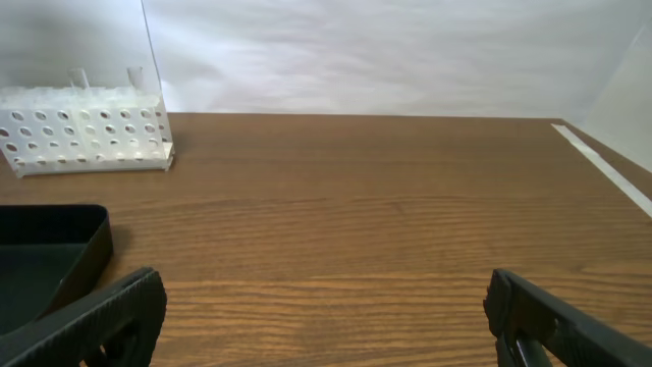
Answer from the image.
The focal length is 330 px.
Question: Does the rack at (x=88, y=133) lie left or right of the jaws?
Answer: left

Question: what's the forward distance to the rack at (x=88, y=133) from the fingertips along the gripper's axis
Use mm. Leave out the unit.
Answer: 280

